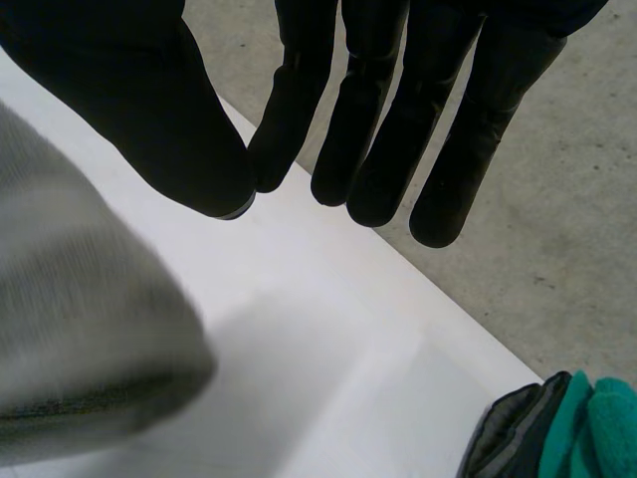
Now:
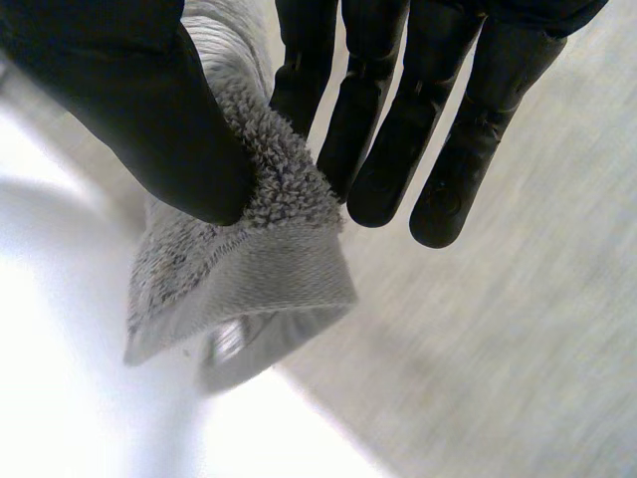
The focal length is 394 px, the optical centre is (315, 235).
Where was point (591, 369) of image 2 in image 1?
out of view
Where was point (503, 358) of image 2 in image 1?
out of view
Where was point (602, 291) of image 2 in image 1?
out of view
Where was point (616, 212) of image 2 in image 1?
out of view
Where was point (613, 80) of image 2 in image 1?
out of view
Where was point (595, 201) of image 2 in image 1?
out of view
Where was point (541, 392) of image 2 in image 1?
out of view
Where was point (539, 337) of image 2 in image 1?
out of view
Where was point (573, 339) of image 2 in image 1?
out of view
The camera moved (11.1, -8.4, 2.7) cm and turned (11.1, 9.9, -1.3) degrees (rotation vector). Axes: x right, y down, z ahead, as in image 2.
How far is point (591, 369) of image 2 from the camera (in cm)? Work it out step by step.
In image 1: out of view, so can't triangulate
Depth ≈ 48.8 cm
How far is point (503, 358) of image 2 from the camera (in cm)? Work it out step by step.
In image 1: out of view, so can't triangulate
Depth ≈ 52.0 cm
